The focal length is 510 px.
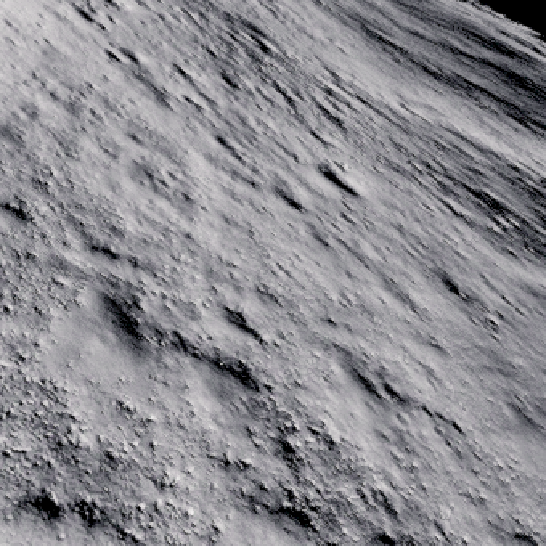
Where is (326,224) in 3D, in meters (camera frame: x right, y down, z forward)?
(1.42, -1.22, 12.91)

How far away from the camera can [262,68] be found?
21.0 metres

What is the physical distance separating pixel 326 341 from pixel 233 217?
351cm

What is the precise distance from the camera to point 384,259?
1292 centimetres

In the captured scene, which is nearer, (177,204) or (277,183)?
(177,204)

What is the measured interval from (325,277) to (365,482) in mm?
4766

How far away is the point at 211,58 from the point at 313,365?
1385 centimetres

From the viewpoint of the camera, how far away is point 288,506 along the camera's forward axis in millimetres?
6333

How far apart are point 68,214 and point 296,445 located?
509 centimetres

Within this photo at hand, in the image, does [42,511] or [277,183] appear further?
[277,183]

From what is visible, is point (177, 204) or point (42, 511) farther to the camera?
point (177, 204)

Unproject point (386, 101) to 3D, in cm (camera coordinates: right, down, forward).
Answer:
(620, -914, 2738)

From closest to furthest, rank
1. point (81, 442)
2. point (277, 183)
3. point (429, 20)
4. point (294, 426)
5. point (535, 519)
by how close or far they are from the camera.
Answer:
point (81, 442) → point (294, 426) → point (535, 519) → point (277, 183) → point (429, 20)

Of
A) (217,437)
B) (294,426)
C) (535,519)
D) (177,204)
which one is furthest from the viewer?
(177,204)

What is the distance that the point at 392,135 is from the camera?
2264 cm

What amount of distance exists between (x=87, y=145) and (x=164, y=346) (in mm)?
4990

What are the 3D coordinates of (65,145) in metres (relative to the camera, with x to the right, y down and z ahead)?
(-3.78, -2.35, 9.97)

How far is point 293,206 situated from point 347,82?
653 inches

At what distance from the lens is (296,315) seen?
9.40m

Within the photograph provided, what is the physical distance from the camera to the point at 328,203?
45.7 ft

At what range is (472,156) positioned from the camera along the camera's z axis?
86.0 ft

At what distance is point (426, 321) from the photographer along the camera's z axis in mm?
11448

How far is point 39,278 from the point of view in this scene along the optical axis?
7.26 metres
